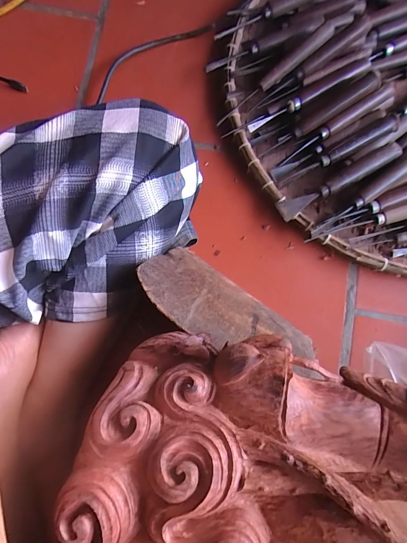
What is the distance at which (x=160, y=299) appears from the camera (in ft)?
0.898

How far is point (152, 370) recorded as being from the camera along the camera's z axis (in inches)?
8.97

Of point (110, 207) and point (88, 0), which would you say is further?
point (88, 0)

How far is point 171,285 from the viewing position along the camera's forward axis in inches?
11.60

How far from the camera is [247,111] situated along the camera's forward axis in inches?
16.96

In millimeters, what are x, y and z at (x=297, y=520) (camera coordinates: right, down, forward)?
(50, 132, 166)

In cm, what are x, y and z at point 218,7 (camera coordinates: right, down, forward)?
(2.5, -42.7, 50.4)

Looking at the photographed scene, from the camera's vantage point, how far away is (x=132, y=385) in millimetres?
213

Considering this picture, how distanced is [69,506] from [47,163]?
0.257 meters

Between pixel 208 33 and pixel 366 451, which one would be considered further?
pixel 208 33

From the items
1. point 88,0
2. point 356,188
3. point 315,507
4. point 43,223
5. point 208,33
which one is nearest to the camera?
point 315,507

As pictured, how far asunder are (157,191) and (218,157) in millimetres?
167

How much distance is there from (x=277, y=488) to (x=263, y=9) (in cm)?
54.4

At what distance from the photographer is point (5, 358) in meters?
0.300

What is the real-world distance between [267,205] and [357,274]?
0.145 meters

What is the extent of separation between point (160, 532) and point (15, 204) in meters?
0.264

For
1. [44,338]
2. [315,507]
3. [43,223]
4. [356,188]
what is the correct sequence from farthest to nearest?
[356,188]
[44,338]
[43,223]
[315,507]

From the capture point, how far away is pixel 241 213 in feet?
1.350

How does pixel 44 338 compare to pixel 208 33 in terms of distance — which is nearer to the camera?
pixel 44 338

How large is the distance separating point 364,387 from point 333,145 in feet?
1.038

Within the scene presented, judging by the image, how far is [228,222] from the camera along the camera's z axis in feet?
1.358

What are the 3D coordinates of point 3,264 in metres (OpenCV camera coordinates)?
(-0.180, -0.006, 0.280)

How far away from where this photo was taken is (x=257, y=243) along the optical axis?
1.345 feet
